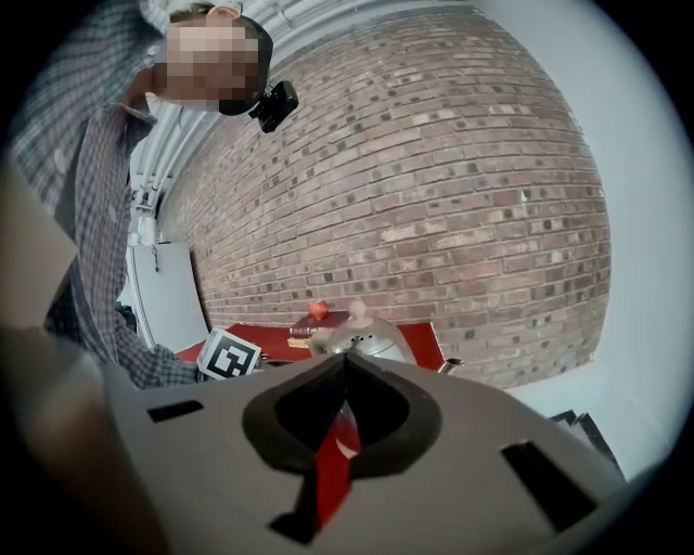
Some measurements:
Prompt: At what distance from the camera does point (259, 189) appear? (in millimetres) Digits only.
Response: 754

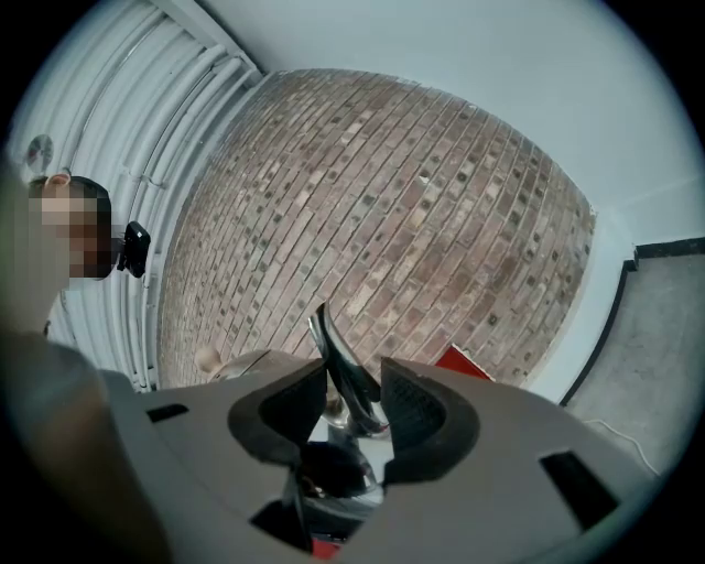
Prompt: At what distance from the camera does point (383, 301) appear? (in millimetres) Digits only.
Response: 539

